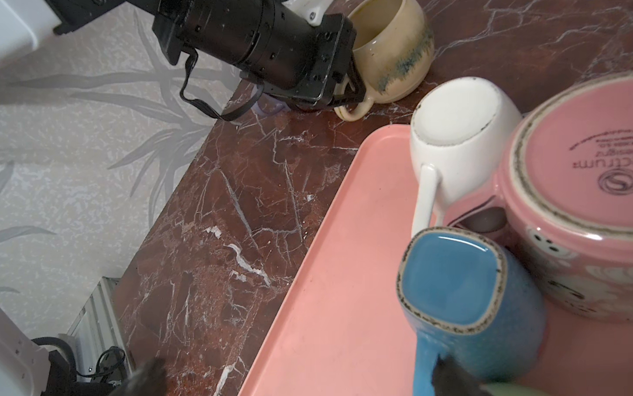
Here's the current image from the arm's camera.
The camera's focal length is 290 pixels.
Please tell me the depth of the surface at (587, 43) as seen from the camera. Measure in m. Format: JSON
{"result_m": 0.283}
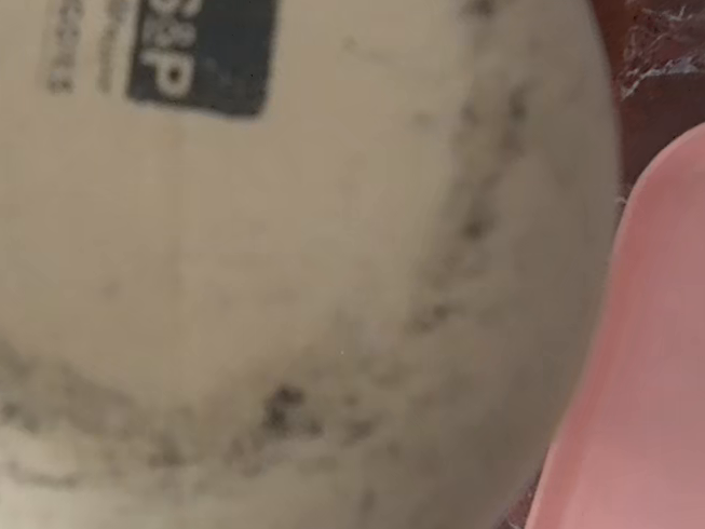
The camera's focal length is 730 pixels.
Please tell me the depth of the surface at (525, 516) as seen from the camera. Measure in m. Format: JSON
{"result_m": 0.334}
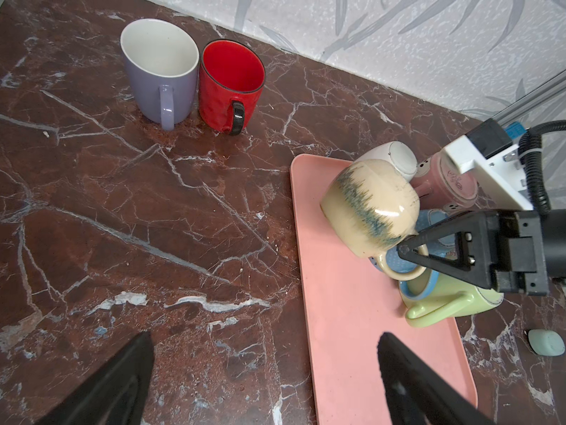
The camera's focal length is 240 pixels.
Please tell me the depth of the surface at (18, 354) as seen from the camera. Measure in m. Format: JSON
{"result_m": 0.202}
